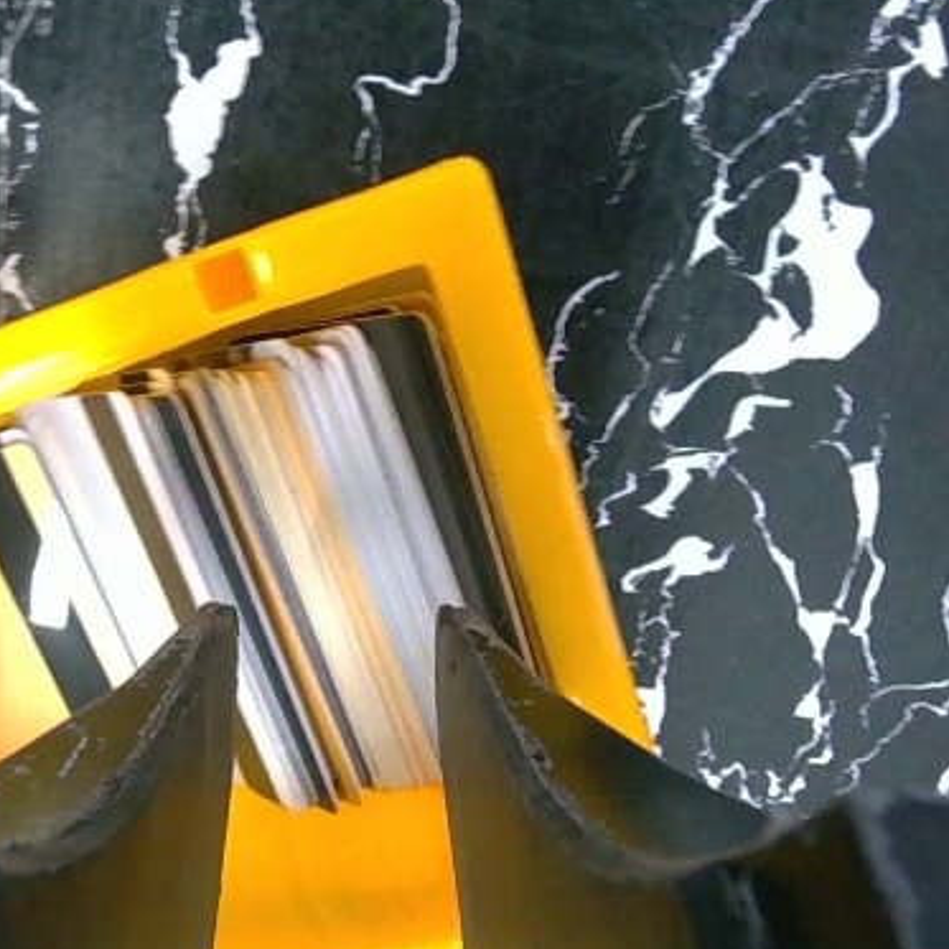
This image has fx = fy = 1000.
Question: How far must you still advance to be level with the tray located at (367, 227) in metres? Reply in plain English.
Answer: 0.025m more.

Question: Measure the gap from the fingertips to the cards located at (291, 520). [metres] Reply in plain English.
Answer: It measures 0.030m.

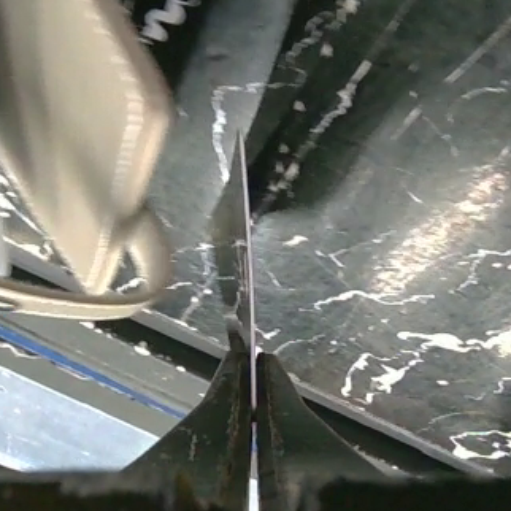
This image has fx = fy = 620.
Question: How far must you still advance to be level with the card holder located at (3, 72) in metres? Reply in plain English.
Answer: 0.035m more.

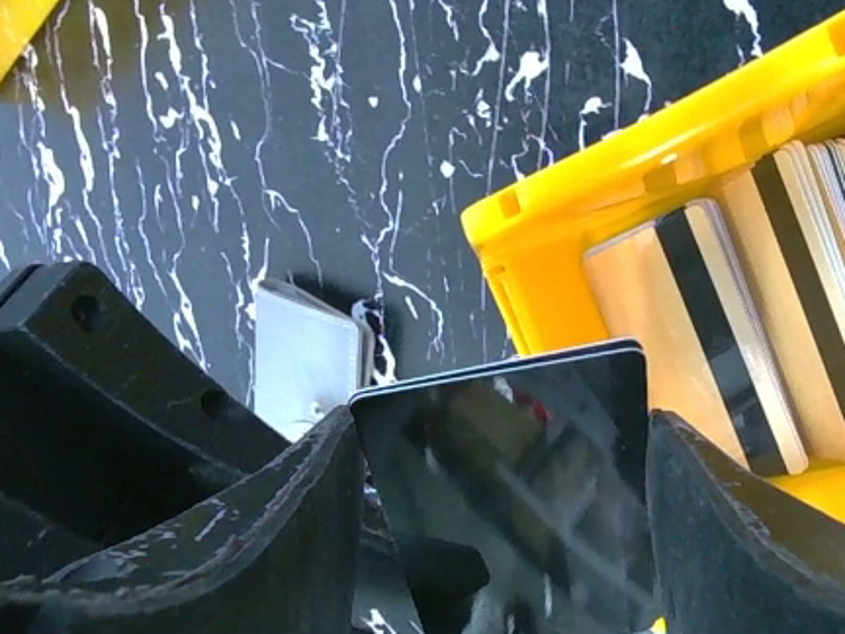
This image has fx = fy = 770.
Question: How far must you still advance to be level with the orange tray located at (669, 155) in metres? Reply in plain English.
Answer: 0.060m more.

